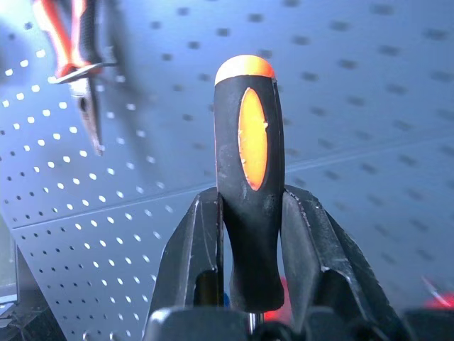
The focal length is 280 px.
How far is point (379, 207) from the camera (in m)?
0.218
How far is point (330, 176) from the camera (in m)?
0.222
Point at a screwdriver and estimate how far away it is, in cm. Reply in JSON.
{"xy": [248, 163], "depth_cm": 8.9}
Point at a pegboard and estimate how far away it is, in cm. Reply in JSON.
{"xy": [369, 106], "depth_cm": 19.5}
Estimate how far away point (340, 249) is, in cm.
6.8
